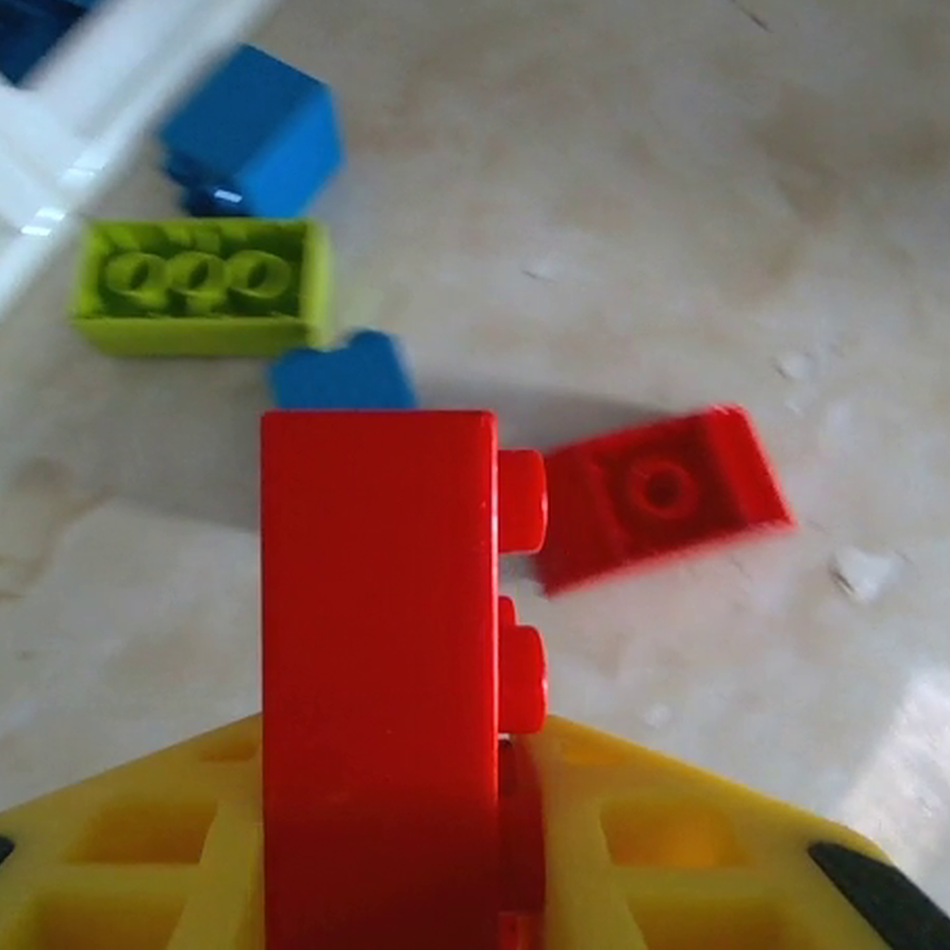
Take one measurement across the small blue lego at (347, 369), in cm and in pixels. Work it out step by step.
Real size ≈ 3.2 cm
Opposite edges: (269, 369), (405, 369)
Size in pixels = 405 - 269 = 136 px
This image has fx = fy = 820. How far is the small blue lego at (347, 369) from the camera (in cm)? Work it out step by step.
Depth = focal length × real size / size in pixels = 820 × 3.2 / 136 = 19.3 cm
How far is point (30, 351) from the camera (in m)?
0.235
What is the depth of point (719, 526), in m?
0.186
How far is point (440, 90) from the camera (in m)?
0.258
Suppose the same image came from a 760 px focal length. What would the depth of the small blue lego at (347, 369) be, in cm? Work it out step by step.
Depth = focal length × real size / size in pixels = 760 × 3.2 / 136 = 17.9 cm
